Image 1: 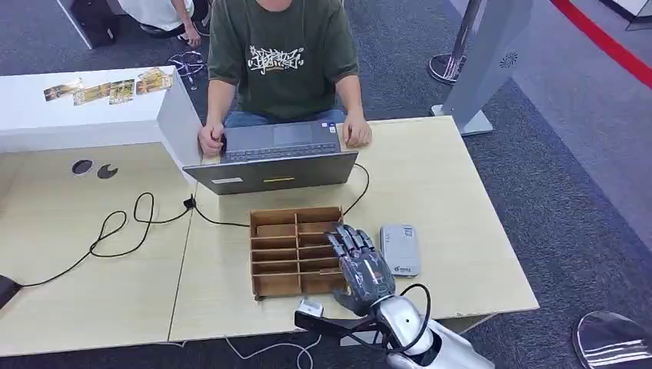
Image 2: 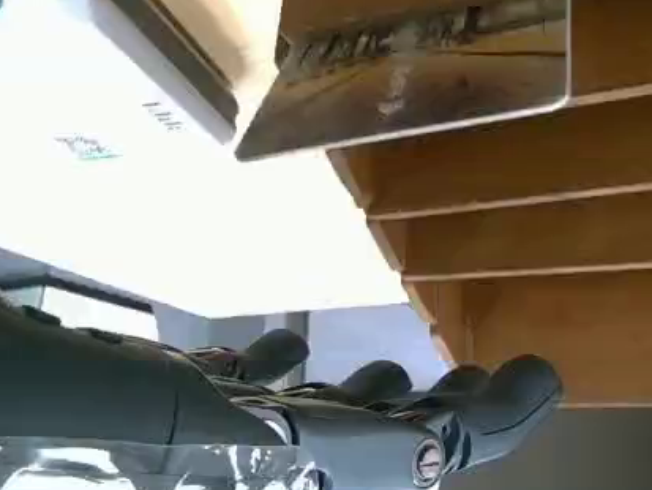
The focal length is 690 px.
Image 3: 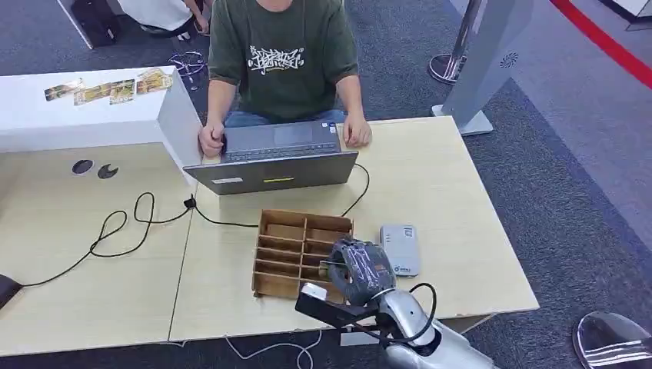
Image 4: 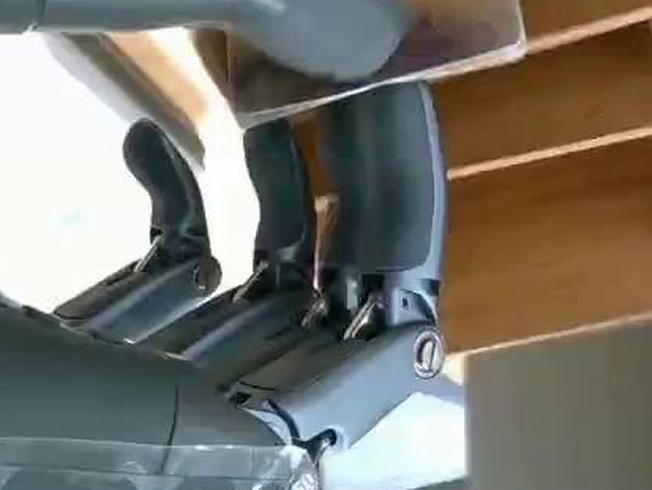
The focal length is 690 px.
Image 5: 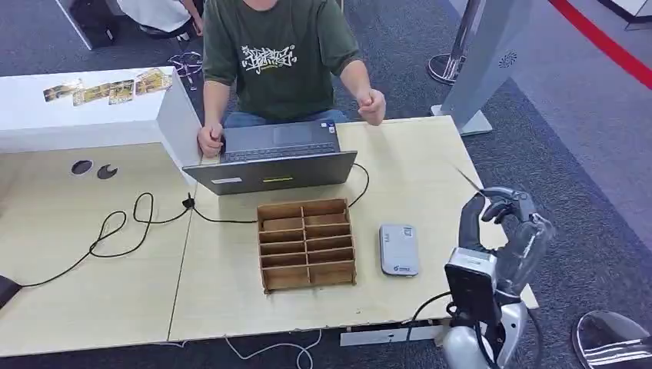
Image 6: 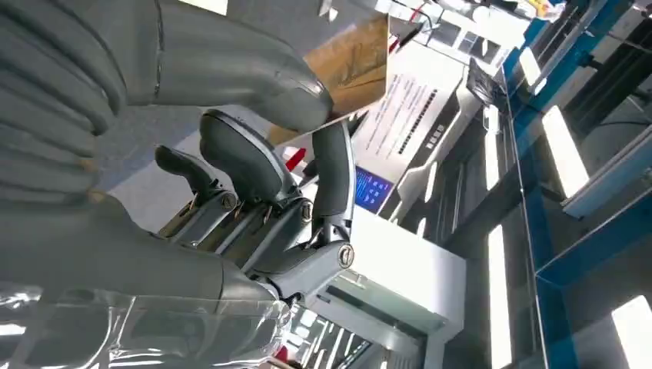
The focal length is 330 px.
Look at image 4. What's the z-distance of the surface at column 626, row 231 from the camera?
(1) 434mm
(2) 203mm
(2)
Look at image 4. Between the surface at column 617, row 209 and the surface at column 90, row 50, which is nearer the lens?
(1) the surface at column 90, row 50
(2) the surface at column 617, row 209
(2)
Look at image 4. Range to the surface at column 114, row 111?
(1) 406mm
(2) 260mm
(2)
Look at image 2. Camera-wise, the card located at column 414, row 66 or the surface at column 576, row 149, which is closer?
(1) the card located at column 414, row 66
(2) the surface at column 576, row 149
(1)
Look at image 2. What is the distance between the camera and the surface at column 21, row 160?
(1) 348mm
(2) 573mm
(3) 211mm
(1)
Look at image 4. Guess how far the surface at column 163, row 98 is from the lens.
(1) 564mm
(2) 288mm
(2)
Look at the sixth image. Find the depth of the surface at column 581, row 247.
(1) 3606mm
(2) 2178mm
(2)
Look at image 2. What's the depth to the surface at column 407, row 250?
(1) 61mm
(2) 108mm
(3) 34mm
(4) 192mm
(4)
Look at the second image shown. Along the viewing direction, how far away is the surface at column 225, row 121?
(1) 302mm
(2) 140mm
(1)
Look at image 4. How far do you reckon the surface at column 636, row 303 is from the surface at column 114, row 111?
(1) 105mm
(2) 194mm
(2)
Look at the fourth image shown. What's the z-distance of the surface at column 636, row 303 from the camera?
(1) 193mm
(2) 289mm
(1)
